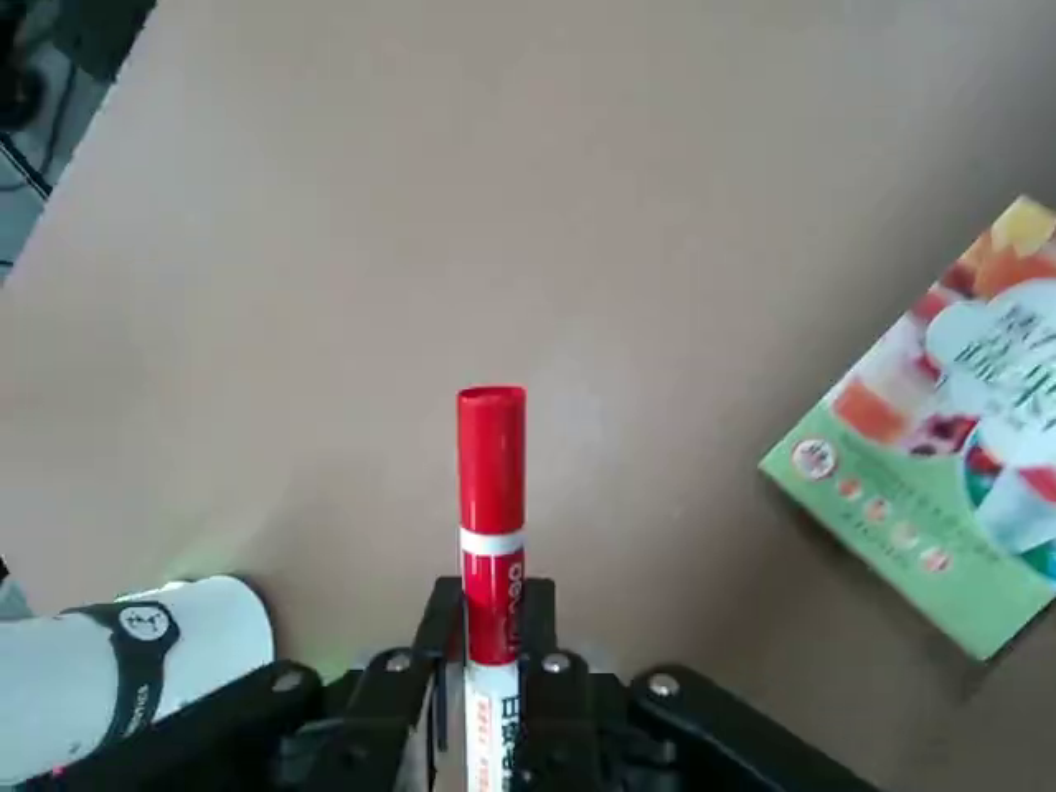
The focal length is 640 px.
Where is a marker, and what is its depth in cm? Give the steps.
Pixel: (489, 411)
Edge pixels: (464, 589), (522, 589)
Apparent span = 522 - 464 = 58 px
True span ≈ 1.3 cm
Distance from the camera = focal length * true span / apparent span = 640 * 1.3 / 58 = 14.3 cm
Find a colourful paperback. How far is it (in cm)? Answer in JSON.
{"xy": [921, 461], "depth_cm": 40.7}
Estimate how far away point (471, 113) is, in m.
0.608
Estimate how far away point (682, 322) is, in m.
0.497
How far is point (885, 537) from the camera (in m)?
0.406
